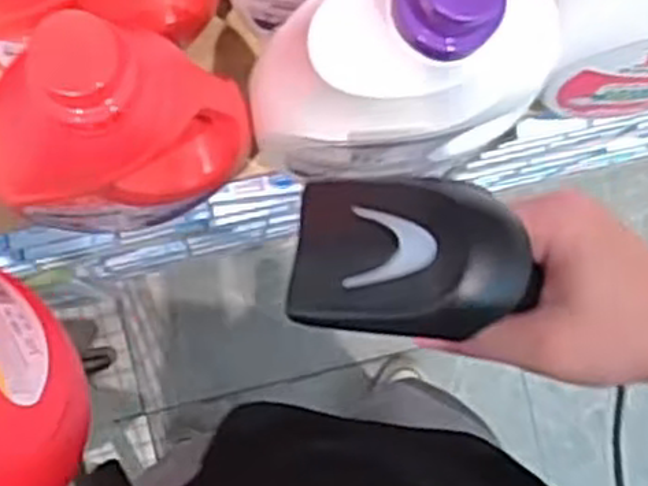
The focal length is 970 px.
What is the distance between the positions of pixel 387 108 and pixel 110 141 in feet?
0.57

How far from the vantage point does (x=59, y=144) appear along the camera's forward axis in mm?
607

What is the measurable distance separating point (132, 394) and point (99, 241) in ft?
2.06

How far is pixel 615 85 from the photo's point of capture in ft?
2.63

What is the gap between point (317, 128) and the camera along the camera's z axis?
2.192 feet

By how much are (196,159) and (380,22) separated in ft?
0.66

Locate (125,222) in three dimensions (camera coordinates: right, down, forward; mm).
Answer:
(-152, -15, 737)

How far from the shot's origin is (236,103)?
69.8 centimetres

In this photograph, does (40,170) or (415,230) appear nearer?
(415,230)

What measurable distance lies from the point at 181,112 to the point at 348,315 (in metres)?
0.25

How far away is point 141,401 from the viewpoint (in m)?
1.61

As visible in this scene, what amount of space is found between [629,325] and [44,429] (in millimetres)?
301

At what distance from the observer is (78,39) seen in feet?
1.69

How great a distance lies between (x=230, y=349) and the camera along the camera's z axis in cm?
164.3

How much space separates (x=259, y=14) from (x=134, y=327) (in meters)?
0.94

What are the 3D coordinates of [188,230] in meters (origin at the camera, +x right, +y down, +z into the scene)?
(-0.158, -0.013, 1.127)

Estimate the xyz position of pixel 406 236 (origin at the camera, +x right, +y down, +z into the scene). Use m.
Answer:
(0.034, -0.002, 0.409)

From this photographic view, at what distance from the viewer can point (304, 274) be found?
42.1cm

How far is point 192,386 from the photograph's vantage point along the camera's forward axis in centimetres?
163.0
